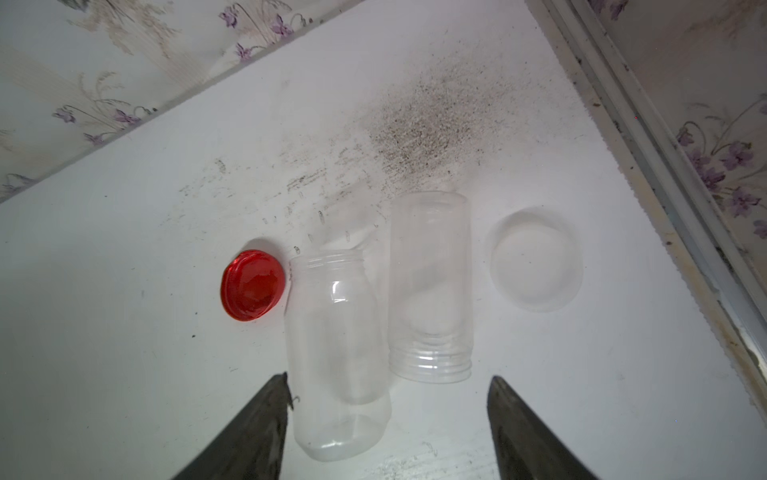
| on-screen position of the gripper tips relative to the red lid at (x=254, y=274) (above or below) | below |
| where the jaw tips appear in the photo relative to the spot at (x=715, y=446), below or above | above |
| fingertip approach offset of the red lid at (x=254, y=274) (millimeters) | 162 |
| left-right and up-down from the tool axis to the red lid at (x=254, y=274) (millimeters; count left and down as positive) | (134, 62) |
